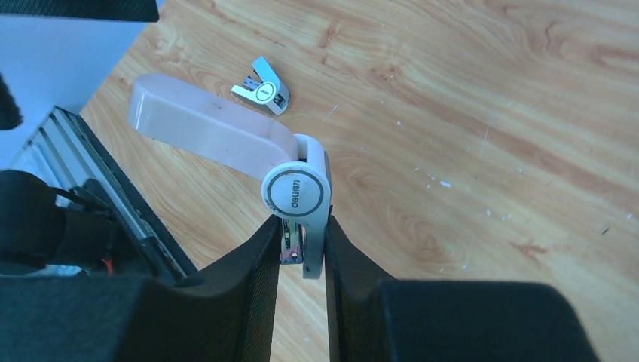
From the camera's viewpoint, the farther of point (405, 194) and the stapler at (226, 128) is point (405, 194).
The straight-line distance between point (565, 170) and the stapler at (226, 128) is 24.5 centimeters.
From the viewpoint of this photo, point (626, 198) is 21.5 centimeters away.
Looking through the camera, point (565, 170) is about 23.3 centimeters away.
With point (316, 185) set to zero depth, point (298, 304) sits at 16.5 centimeters.
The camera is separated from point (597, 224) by 21.7 centimeters.
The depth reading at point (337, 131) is 31.8 centimeters.
